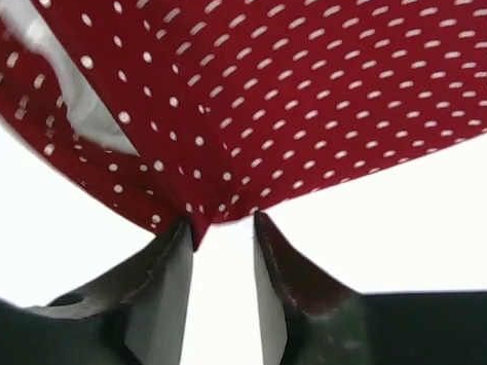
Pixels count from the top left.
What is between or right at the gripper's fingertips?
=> The tip of a red polka-dot cloth
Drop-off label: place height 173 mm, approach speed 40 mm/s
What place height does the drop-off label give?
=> 173 mm
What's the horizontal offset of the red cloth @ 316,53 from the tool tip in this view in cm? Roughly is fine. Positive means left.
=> -4
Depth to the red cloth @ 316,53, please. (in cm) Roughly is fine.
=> 18
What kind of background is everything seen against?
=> A plain, bright white surface
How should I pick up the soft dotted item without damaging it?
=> Pinch a fold or edge gently and lift slowly so it doesn't snag or tear.
